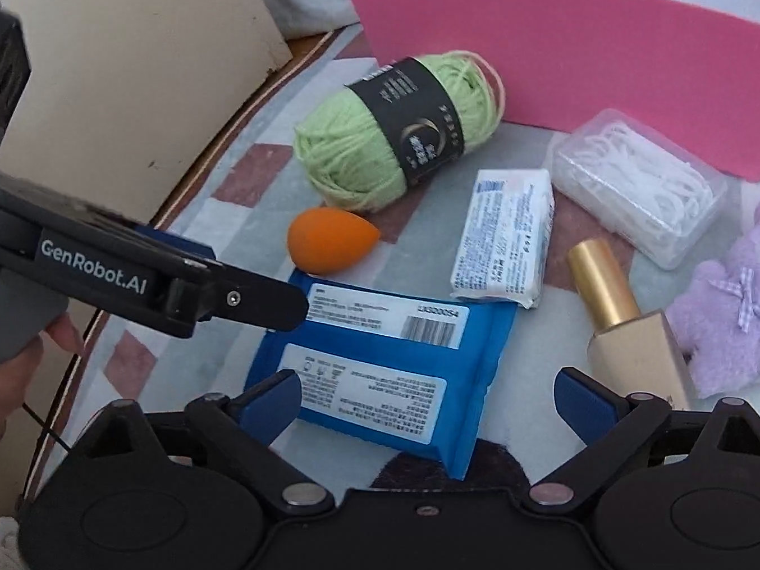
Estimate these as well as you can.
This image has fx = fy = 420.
Which is nearer to the camera, would you say: the white packet or the purple plush toy? Answer: the purple plush toy
Guess how far the blue wipes pack is from the lens. Answer: It's 189 millimeters away.
Any idea how wide the white packet is? Answer: 45 millimeters or so.
